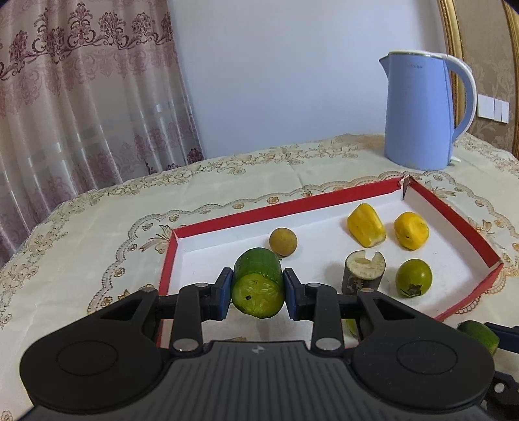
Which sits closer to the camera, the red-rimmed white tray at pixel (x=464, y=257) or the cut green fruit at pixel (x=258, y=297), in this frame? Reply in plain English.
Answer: The nearer one is the cut green fruit.
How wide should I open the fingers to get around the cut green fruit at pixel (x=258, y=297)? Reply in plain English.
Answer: Approximately 2.8 centimeters.
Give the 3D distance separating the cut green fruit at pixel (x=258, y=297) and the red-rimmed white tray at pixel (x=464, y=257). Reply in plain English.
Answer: Roughly 23.1 centimeters in a straight line.
